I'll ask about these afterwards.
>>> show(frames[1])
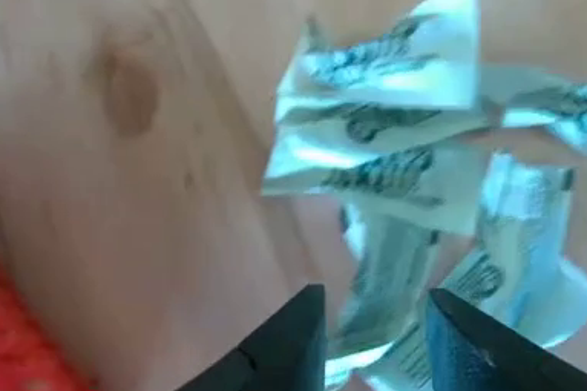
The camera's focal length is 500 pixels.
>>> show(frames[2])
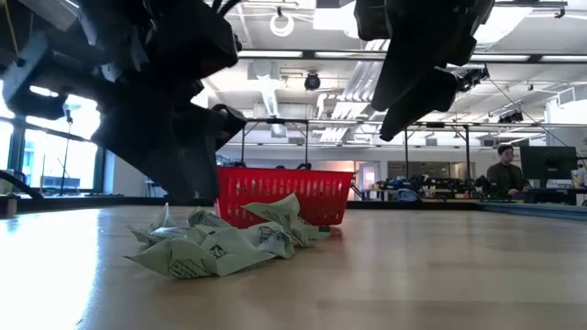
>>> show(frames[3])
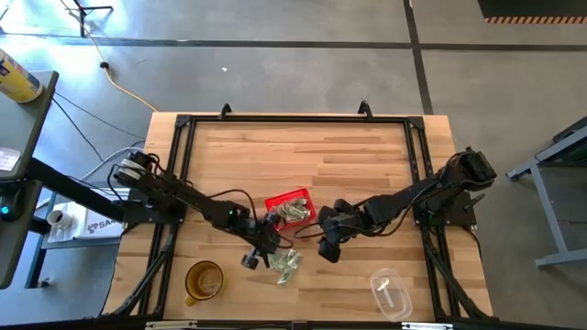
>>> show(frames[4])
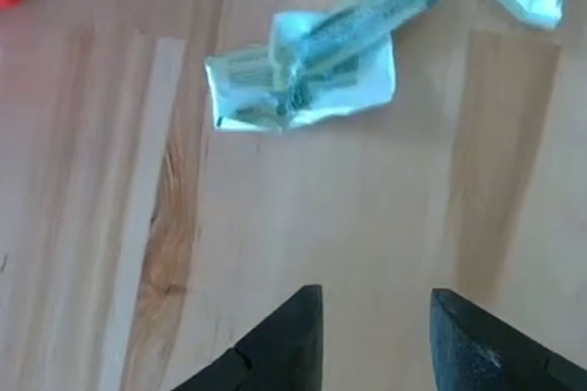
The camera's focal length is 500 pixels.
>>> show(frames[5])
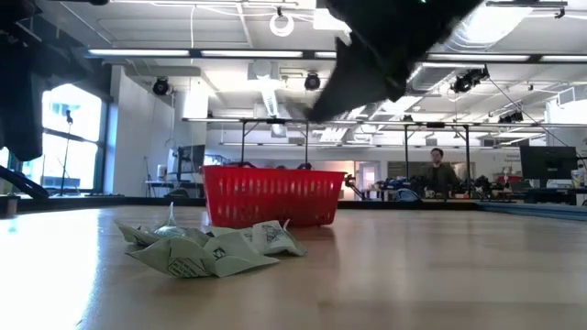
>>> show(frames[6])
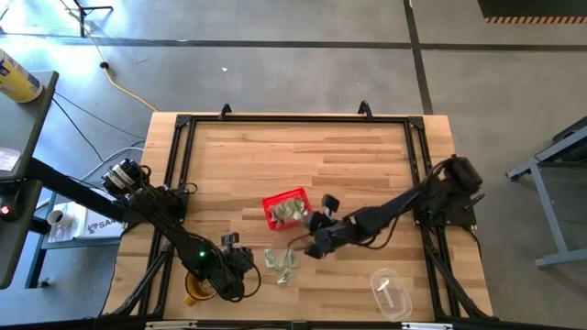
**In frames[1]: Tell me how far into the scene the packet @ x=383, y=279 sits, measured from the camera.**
about 133 mm

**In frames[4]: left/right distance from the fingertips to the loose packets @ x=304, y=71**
left by 21 mm

